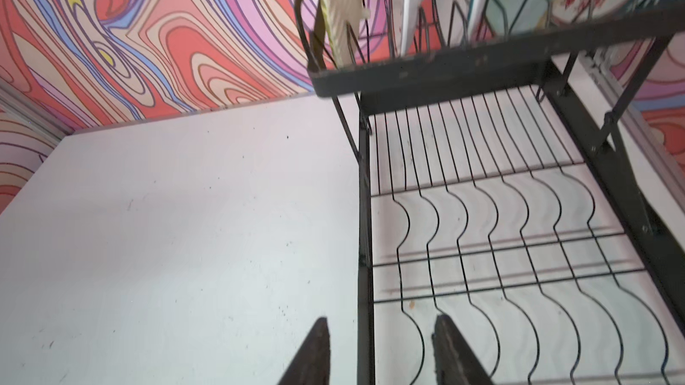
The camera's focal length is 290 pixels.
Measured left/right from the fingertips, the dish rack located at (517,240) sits fifteen centimetres to the right.
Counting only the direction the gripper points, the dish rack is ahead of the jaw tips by nineteen centimetres.
